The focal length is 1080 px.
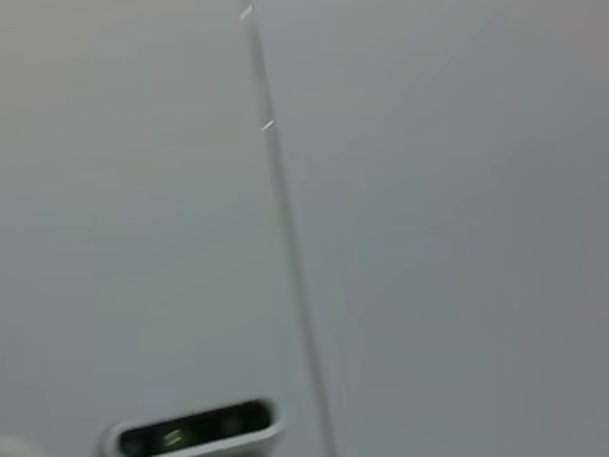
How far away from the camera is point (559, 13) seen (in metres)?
0.968

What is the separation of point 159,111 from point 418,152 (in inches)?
8.75

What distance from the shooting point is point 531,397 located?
36.54 inches

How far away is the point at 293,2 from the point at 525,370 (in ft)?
1.214

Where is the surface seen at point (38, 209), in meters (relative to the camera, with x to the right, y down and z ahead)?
(-0.217, -0.015, 0.877)

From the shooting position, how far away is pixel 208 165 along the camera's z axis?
0.903 metres

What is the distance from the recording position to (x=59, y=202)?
34.65 inches

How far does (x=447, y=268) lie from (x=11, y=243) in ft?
1.196

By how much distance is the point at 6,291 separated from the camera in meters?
0.866

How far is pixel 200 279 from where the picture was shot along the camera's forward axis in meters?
0.892

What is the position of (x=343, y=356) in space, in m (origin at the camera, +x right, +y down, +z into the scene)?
(0.033, 0.107, 0.905)

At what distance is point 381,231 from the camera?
3.024 feet

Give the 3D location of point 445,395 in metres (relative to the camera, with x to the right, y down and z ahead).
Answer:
(0.120, 0.142, 0.916)

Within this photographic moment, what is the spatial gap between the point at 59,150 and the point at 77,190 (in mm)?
35

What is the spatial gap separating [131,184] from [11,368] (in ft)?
0.586

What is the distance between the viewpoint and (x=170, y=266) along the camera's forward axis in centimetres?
88.9

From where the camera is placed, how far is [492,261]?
0.935 metres

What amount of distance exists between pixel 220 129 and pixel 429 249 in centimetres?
20.4
